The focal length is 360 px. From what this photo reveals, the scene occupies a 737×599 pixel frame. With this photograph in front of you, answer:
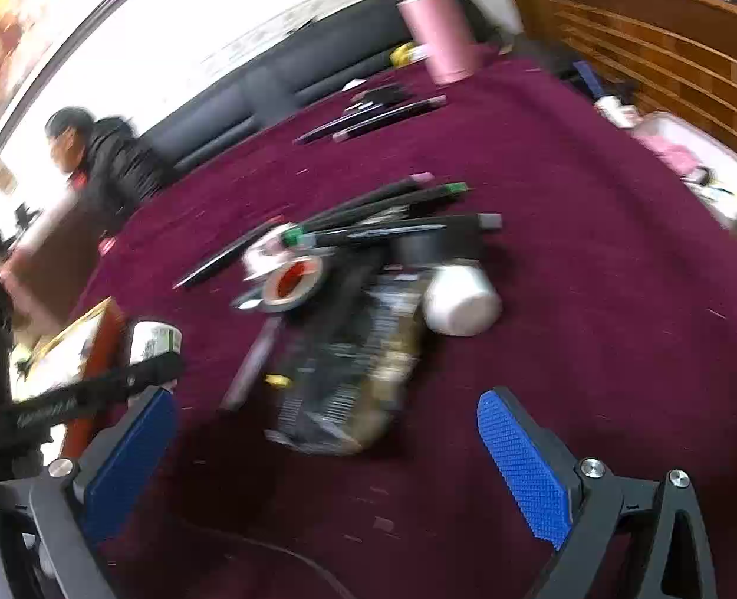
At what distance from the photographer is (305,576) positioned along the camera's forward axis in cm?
15.2

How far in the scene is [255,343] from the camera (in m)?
0.283

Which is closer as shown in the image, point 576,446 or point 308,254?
point 576,446

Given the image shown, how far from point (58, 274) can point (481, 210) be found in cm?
162.0

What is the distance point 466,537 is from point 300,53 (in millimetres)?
1543

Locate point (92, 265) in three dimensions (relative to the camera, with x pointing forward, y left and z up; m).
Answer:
(1.306, 1.246, 0.146)

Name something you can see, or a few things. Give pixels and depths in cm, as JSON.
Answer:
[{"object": "packet", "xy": [348, 372], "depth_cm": 19.2}]

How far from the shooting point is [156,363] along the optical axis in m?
0.187

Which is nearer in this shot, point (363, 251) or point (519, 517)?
point (519, 517)

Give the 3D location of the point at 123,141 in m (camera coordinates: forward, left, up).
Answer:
(0.869, 0.753, 0.495)

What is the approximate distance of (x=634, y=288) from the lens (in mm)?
176

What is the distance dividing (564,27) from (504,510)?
1.346m

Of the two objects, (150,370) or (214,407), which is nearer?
(150,370)

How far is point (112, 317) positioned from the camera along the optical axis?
387 mm

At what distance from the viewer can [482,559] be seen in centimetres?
13.0

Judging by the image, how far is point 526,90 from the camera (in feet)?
1.162

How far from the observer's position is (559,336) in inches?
7.27

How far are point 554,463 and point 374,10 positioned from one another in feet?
5.151
